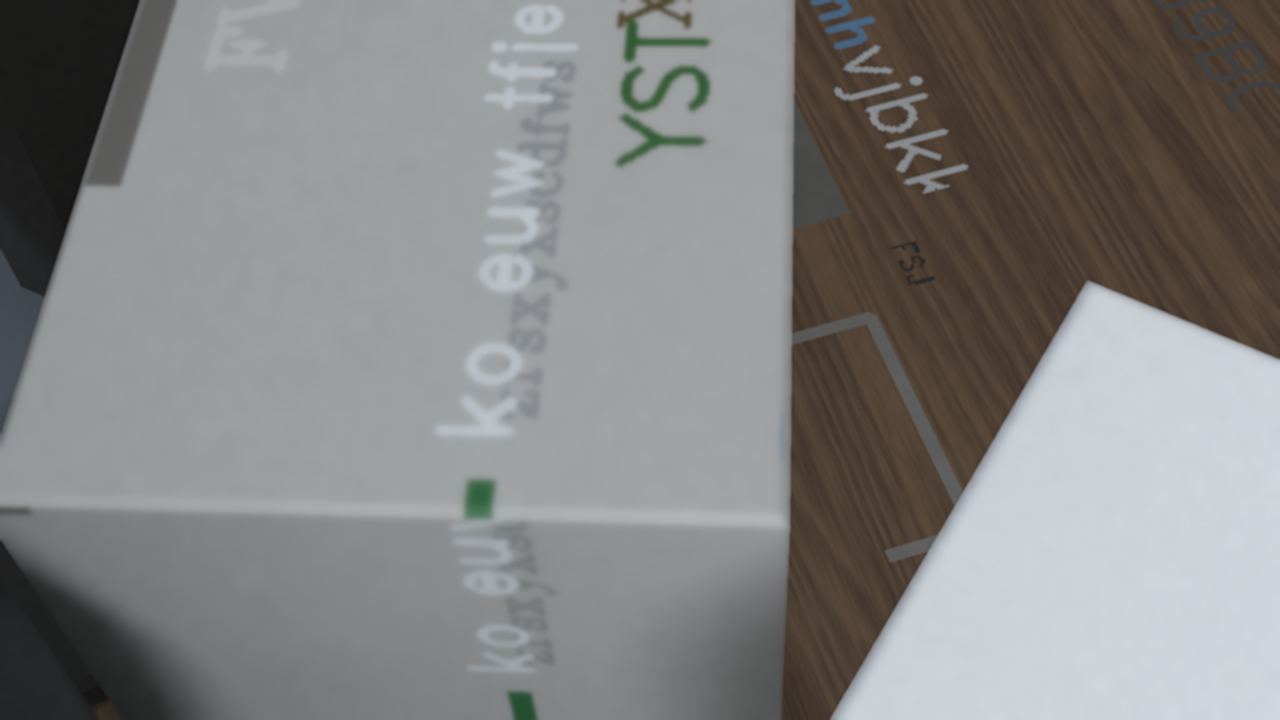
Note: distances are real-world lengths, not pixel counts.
> How far is point 714,18 away from point 306,344? Tell me briefly.
approx 2 inches
> Point 80,22 is how far from the camera? Tell me briefly.
Maybe 14 inches.
> depth of point 338,232
Tell me briefly.
I'd estimate 6 inches.
> Can you estimate how far point 80,22 is from point 458,484? Tell me briefly.
9 inches or so.
> Which object lies further away from the lens, point 714,18 or point 889,519? Tell me briefly.
Point 889,519.
